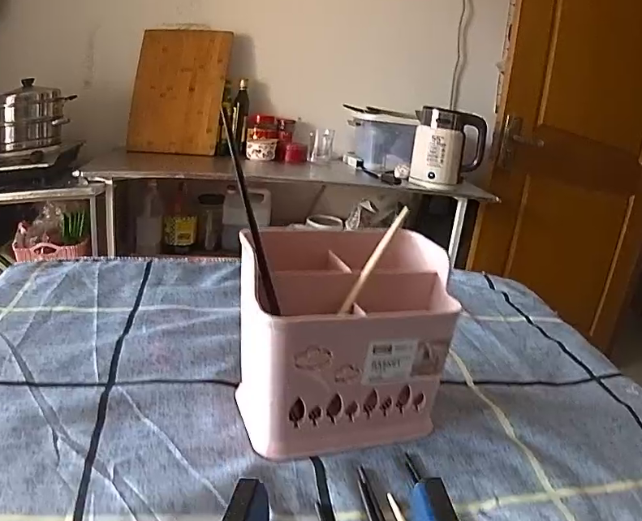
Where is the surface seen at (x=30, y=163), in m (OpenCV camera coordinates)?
(-0.790, -0.303, 1.194)

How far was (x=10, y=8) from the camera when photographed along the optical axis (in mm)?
1379

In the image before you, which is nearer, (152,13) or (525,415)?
(525,415)

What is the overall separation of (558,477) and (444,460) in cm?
9.5

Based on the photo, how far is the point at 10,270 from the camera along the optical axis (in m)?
0.606

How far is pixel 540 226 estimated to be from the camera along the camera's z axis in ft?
5.324

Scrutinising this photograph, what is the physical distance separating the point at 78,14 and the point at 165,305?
4.857 ft

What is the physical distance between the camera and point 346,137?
177.3 centimetres

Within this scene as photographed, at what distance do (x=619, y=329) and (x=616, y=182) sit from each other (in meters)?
0.693

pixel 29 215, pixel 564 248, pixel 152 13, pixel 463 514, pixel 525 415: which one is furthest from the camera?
pixel 564 248

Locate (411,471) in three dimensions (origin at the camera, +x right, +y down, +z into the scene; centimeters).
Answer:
(6.5, 14.9, 32.9)

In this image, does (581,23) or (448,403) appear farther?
(581,23)

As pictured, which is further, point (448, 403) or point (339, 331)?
point (448, 403)

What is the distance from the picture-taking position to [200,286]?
0.608 meters

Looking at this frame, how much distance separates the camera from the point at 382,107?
5.767ft

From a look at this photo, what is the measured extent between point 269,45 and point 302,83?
181 millimetres

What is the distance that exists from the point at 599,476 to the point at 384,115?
1.370 meters

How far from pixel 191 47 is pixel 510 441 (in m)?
1.585

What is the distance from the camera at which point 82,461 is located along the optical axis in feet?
0.983

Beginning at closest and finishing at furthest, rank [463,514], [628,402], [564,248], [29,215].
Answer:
[463,514] → [628,402] → [29,215] → [564,248]

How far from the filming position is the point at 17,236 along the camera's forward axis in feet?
4.195

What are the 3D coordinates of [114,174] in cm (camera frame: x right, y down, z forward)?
(-54.7, -24.9, 124.5)

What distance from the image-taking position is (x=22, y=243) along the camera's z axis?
125.5cm
